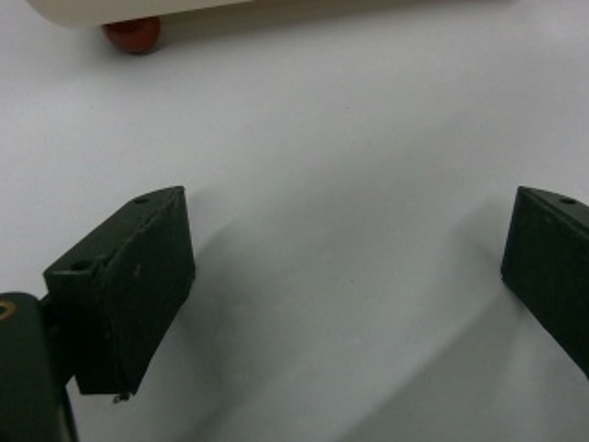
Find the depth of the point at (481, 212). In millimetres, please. 102
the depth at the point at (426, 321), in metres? 0.091
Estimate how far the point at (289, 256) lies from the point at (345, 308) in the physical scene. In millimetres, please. 18
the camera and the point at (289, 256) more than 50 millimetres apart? yes
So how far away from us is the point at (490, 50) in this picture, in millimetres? 127
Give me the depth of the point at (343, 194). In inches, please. 4.2
